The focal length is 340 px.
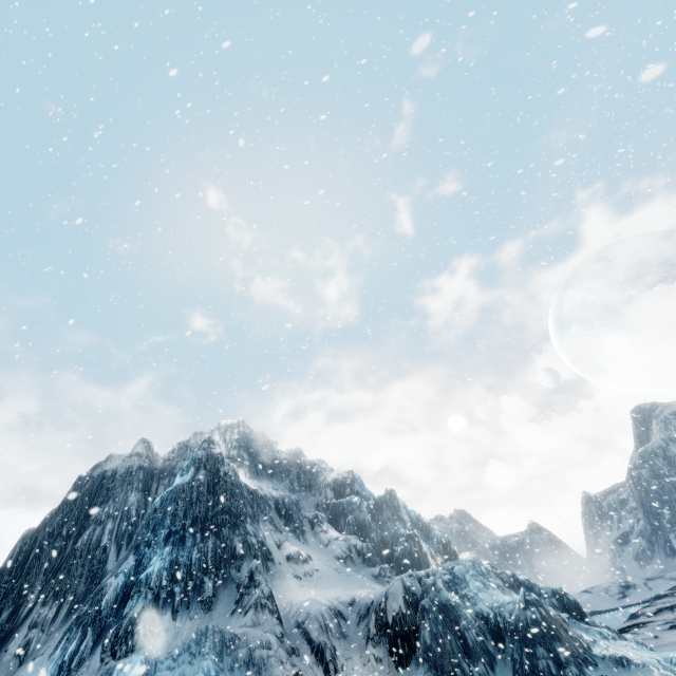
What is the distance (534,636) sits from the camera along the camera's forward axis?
12242mm

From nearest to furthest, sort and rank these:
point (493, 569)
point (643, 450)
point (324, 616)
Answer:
point (324, 616) → point (493, 569) → point (643, 450)

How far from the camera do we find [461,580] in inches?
629

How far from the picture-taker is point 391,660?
13.5m

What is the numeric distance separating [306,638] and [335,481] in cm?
2498

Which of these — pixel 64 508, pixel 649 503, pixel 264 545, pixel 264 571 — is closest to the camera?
pixel 264 571

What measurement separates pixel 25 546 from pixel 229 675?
94.7ft

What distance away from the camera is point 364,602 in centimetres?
1652

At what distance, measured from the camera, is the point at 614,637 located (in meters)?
13.6

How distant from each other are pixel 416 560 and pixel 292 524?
10877 millimetres

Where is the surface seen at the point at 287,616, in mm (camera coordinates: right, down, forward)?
(-2565, 14230, 17281)

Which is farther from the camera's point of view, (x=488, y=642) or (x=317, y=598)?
(x=317, y=598)

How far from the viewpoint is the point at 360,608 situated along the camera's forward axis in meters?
16.4

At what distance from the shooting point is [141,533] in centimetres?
2352

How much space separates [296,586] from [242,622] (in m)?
7.17

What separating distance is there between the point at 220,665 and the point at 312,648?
4.15m

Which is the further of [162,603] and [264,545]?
[264,545]

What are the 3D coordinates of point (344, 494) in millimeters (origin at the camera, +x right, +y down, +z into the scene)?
(758, 17315, 37312)

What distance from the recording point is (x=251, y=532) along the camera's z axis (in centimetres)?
2450

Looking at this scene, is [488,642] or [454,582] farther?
[454,582]

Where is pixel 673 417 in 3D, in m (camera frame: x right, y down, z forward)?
(77.95, 18.54, 78.56)

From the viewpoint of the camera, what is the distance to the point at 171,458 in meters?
40.4

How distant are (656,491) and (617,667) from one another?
276 feet
